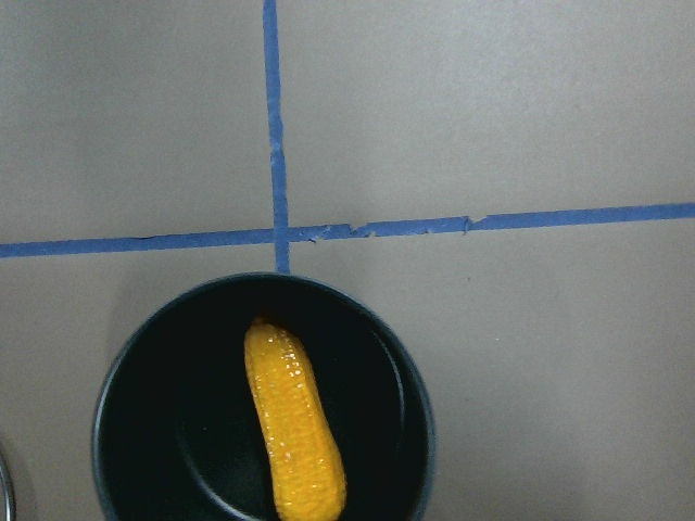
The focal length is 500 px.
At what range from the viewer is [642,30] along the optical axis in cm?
34.0

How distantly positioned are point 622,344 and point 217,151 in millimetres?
303

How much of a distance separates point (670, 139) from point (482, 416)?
0.735 feet

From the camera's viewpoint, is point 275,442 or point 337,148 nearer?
point 275,442

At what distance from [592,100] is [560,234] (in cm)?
9.4

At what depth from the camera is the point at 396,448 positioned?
327mm

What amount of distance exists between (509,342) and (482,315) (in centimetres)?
2.5

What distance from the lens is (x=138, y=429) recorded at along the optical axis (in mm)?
297

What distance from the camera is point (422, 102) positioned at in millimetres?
346

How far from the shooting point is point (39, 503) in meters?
0.34

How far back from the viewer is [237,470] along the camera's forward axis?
333 mm

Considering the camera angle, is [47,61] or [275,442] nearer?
[275,442]

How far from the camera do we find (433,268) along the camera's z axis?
34.0 cm

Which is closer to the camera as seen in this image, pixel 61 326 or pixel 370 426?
pixel 370 426

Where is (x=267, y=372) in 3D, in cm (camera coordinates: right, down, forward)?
(-4.9, 6.9, 30.4)

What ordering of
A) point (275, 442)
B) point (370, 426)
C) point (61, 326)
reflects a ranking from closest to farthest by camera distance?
point (275, 442), point (370, 426), point (61, 326)

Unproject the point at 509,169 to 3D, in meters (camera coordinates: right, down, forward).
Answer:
(0.109, -0.060, 0.340)

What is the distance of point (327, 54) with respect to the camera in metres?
0.35

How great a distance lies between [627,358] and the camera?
32.9 centimetres

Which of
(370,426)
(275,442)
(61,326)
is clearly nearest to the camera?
(275,442)

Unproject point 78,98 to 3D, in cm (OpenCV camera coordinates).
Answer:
(-19.4, -11.6, 36.1)

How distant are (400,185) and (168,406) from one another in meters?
0.21
